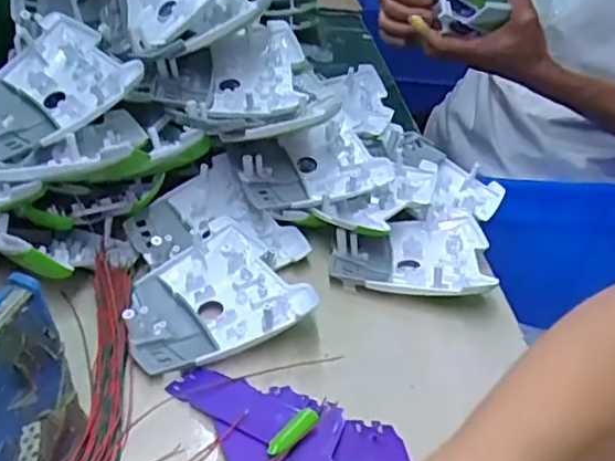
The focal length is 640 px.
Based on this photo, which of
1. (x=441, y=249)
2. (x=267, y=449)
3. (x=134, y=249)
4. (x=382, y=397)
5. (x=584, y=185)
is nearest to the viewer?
(x=267, y=449)

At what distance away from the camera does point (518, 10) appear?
2.084 ft

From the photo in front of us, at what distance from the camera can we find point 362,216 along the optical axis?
45.5 cm

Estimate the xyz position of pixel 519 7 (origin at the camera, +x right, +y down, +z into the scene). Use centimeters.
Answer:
(20.9, -22.0, 63.4)

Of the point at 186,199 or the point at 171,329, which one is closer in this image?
the point at 171,329

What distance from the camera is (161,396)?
33.6cm

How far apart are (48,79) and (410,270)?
0.917 feet

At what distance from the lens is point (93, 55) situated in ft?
1.417

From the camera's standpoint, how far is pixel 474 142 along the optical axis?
877 mm

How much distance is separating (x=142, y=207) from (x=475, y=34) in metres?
0.406

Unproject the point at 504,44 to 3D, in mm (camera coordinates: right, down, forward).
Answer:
(200, -189, 656)

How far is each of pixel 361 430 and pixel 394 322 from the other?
3.96 inches

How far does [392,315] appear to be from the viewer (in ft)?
1.355

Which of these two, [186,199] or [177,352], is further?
[186,199]

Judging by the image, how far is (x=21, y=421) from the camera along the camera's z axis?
0.830 feet

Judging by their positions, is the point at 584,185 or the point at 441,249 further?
the point at 584,185

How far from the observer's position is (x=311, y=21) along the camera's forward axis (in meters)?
0.959

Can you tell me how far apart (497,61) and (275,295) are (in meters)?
0.426

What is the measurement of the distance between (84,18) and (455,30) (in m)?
0.377

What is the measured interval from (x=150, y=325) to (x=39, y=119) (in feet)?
0.500

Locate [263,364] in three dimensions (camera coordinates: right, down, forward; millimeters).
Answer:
(-24, 74, 352)

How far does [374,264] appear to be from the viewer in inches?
17.68

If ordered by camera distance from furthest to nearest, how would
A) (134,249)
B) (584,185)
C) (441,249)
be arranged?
1. (584,185)
2. (441,249)
3. (134,249)
